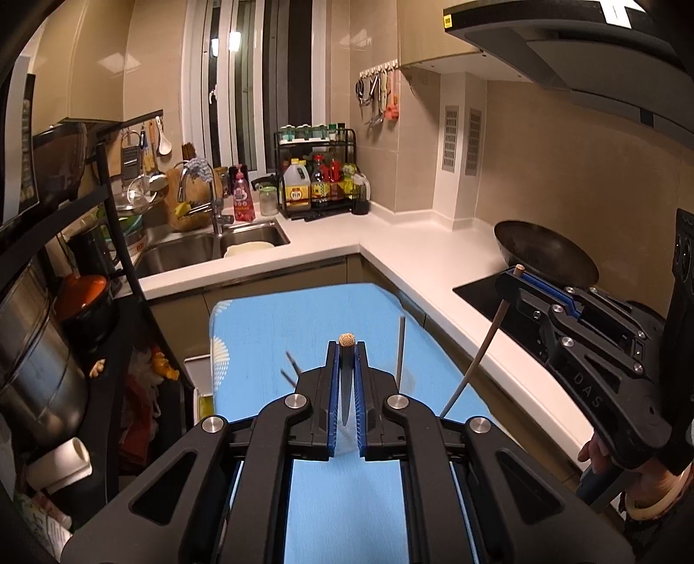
From this vantage point, how far off is the surface at (399, 136)?
A: 95 cm
B: 50 cm

A

From this vantage point, how far off is the surface at (219, 181)?
A: 109 cm
B: 154 cm

A

From this vantage point, how far off is the surface at (133, 247)?
A: 43 cm
B: 92 cm

B

From this vantage point, how far off is the surface at (134, 297)?
A: 27 cm
B: 67 cm
C: 42 cm
D: 105 cm

B

From this vantage point, how far off is the surface at (400, 233)?
A: 107 cm
B: 51 cm

A

From this vantage point, how far off is the surface at (461, 257)?
A: 328 cm
B: 89 cm
C: 171 cm

B

